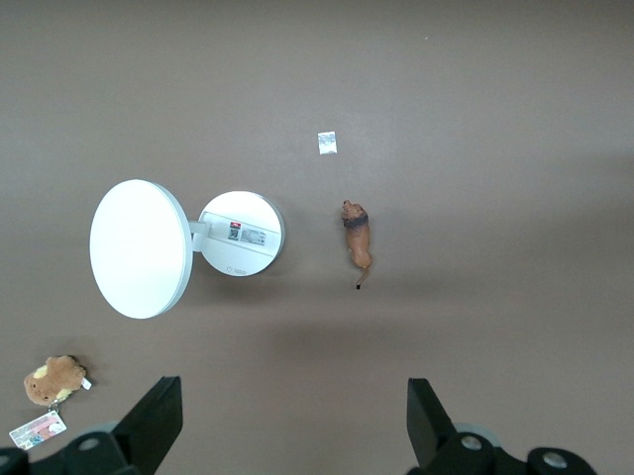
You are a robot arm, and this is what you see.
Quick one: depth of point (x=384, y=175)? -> 537 mm, roughly.
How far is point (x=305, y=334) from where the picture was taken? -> 566 mm, roughly.
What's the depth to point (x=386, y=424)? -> Roughly 575 mm from the viewpoint.
